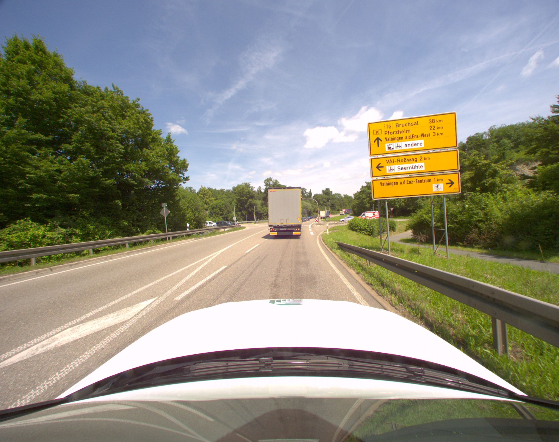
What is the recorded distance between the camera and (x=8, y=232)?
8200mm

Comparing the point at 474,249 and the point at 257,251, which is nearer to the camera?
the point at 257,251

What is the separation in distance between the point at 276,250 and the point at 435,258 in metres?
6.35

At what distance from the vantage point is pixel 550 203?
9.97m

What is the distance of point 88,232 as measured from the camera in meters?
11.2

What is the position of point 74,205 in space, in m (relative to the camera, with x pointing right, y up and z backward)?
(-12.47, 0.84, -12.51)

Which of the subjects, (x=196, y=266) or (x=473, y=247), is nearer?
(x=196, y=266)

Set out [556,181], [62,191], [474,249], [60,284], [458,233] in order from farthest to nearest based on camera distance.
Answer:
[458,233]
[474,249]
[62,191]
[556,181]
[60,284]

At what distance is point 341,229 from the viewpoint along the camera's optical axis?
2303 centimetres

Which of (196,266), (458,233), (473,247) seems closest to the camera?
(196,266)

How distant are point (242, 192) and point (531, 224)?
232ft

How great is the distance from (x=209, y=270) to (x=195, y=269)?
519 millimetres

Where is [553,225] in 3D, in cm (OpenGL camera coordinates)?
(1213, -24, -939)

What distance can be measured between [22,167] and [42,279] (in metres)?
9.29

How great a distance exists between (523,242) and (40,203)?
76.6ft

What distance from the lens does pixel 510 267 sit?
627 cm

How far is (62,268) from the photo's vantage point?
6.99 metres

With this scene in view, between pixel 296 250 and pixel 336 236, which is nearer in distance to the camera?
pixel 296 250

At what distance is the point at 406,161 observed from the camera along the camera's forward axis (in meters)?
7.59

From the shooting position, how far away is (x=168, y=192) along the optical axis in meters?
17.9

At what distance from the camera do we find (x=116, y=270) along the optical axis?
6.66 m

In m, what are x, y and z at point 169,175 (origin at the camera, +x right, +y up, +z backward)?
(-8.92, 3.41, -16.32)

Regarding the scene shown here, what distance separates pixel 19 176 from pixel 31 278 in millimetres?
6155
